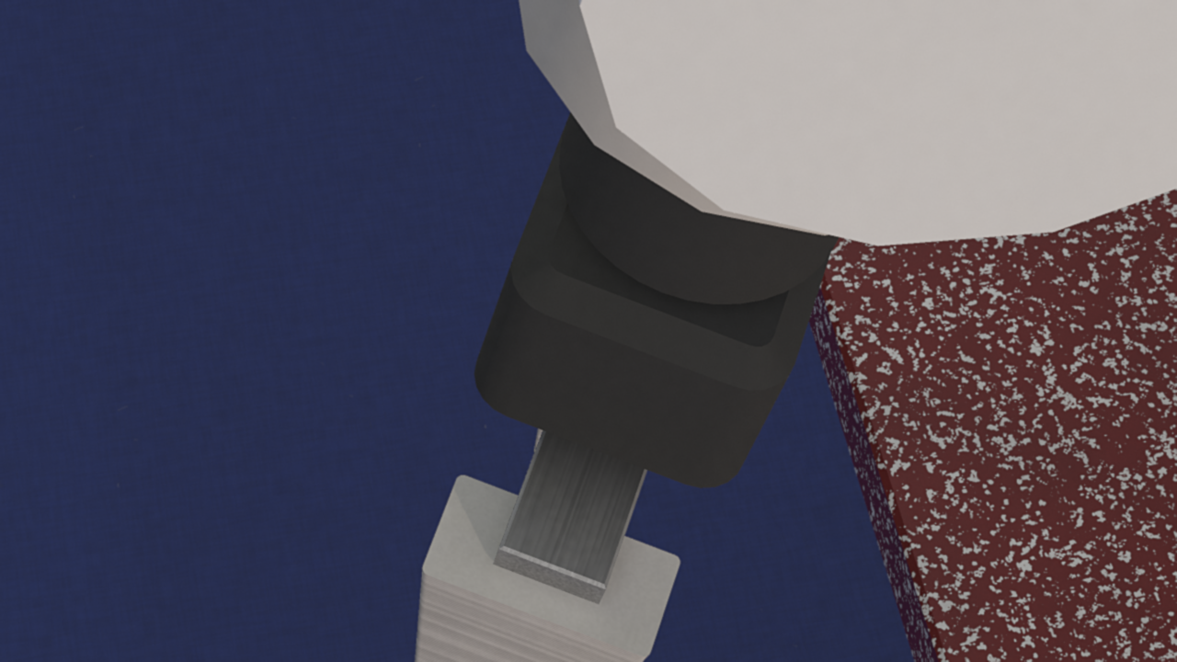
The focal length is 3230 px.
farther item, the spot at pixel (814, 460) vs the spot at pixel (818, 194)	The spot at pixel (814, 460)
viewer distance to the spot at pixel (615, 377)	468 mm
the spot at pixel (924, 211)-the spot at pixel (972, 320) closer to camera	The spot at pixel (924, 211)
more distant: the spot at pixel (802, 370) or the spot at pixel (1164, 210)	The spot at pixel (802, 370)
